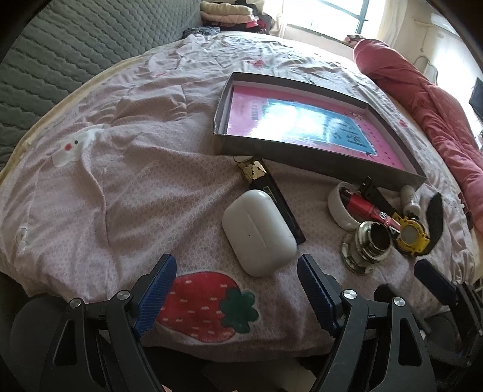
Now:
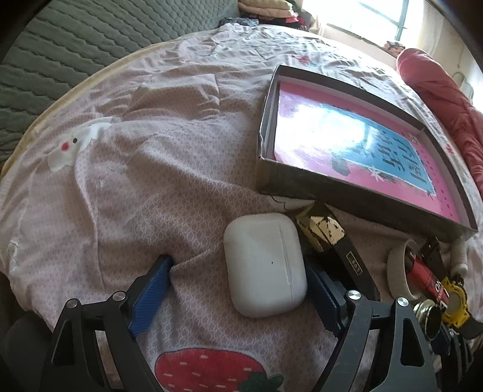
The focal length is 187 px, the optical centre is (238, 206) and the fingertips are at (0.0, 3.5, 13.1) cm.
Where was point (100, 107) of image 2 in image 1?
[90, 117]
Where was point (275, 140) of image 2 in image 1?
[228, 126]
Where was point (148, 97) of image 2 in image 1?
[130, 107]
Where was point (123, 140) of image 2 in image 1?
[118, 138]
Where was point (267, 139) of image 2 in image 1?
[222, 126]
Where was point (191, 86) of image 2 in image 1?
[163, 96]
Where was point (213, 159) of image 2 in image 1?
[184, 144]
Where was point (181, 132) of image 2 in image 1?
[160, 129]
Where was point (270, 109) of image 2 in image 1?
[223, 106]
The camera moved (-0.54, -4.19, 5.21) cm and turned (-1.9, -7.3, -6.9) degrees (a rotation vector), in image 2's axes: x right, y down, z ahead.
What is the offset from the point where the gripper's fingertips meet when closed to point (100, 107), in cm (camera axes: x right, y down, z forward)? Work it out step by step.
Match in image 1: (90, 117)
Lens distortion: too large to triangulate
Estimated depth: about 17.8 cm
Right of the camera: about -19.2 cm
Down from the camera: about -13.8 cm
Offset = (right, down, depth) - fingertips = (-19.2, -13.8, 17.8) - (0.0, 3.5, 13.1) = (-19.2, -17.3, 4.7) cm
Would closing now pinch that exact spot? no
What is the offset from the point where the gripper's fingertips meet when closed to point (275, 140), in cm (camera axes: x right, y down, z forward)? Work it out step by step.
Match in image 1: (228, 126)
Lens distortion: too large to triangulate
Estimated depth: about 15.0 cm
Right of the camera: about 3.2 cm
Down from the camera: about -5.6 cm
Offset = (right, down, depth) - fingertips = (3.2, -5.6, 15.0) - (0.0, 3.5, 13.1) = (3.2, -9.1, 1.9) cm
Would closing now pinch that exact spot? no
